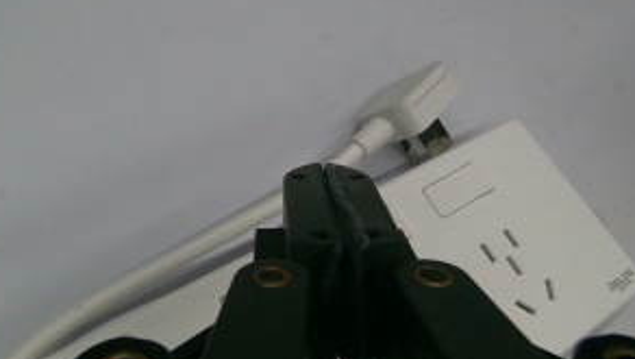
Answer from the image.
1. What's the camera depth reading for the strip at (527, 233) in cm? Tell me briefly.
Estimated at 19 cm.
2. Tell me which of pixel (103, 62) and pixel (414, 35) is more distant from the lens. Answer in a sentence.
It's pixel (414, 35).
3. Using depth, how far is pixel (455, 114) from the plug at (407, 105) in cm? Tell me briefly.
Looks like 6 cm.
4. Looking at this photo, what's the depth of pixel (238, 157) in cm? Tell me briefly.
20 cm or so.
